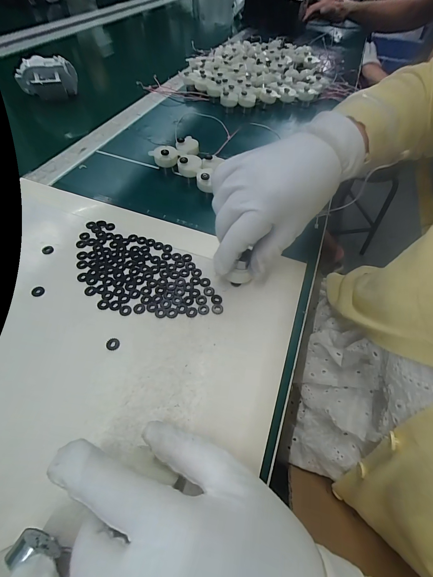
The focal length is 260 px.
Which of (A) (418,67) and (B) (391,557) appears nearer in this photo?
(B) (391,557)

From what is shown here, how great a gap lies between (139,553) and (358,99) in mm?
360

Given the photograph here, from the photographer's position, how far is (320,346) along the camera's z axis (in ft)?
1.048

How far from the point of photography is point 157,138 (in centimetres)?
41.9

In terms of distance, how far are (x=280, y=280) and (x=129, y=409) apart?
18.2cm

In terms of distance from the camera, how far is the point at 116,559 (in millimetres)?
117

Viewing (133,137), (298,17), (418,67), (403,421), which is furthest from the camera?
(298,17)

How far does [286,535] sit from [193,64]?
2.444ft

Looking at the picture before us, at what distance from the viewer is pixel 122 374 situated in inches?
8.29

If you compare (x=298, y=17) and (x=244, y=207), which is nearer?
(x=244, y=207)

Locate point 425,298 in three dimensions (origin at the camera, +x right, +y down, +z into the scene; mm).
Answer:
(143, 7, 176)

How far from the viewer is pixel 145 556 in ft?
0.375

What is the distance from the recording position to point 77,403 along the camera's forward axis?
0.647 ft

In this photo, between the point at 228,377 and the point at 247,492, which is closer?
the point at 247,492

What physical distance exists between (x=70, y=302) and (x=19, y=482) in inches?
5.35

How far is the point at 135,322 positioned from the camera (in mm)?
236

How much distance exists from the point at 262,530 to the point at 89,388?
14.9cm

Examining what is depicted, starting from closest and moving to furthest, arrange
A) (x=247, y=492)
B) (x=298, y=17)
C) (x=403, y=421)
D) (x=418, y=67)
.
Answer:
(x=247, y=492)
(x=403, y=421)
(x=418, y=67)
(x=298, y=17)

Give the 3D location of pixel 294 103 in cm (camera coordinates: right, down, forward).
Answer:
(15.1, -35.5, 50.1)

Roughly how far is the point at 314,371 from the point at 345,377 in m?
0.035

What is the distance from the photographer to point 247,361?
21.7 cm

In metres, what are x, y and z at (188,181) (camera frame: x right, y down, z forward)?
(-0.038, -0.145, 0.355)

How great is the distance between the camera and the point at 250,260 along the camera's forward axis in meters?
0.242
